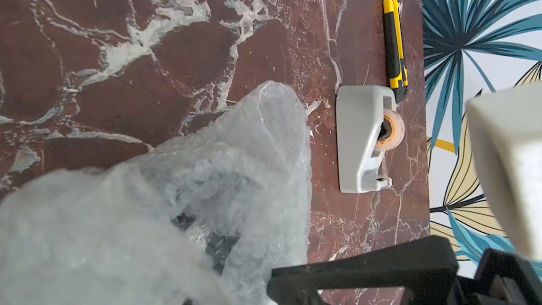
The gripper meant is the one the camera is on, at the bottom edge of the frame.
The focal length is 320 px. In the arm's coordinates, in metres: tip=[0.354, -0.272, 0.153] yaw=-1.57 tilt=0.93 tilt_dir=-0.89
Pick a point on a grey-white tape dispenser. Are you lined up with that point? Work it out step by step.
Grey-white tape dispenser: pixel (362, 141)
Going straight down, the gripper lands at: (89, 225)
Error right in the image ≈ 0.273 m
Error up in the image ≈ 0.048 m
Image right, in the arm's axes = (cos(yaw), sin(yaw)) = (cos(-1.57), sin(-1.57)) = (0.001, -1.000)
Image up, in the arm's axes = (-sin(yaw), cos(yaw)) = (1.000, 0.001)
Move = error right × image right + error up × image up = 0.273 × (0.001, -1.000) + 0.048 × (1.000, 0.001) = (0.048, -0.273) m
Goal = tip + move = (0.354, -0.272) + (0.048, -0.273) = (0.402, -0.545) m
Length of the move = √(0.048² + (-0.273)²) = 0.277 m
Lined up (within 0.02 m)? 0.277 ≥ 0.02, so no
